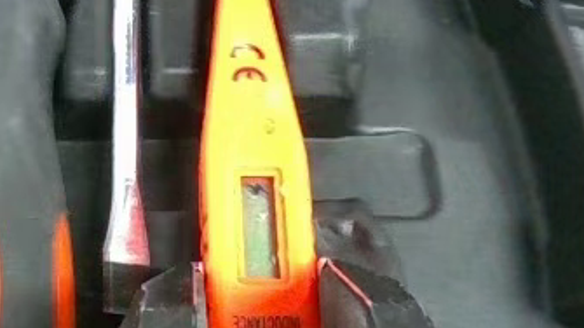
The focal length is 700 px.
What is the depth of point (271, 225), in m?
0.10
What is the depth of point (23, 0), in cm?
11.7
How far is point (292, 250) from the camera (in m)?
0.10
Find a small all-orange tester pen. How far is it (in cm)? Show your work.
Pixel: (253, 231)
Opposite edges: (200, 213), (310, 208)
Apparent span = sqrt((310 - 200)^2 + (213 - 208)^2) = 110 px
Real span ≈ 1.6 cm
Depth = focal length * real span / apparent span = 700 * 1.6 / 110 = 10.2 cm
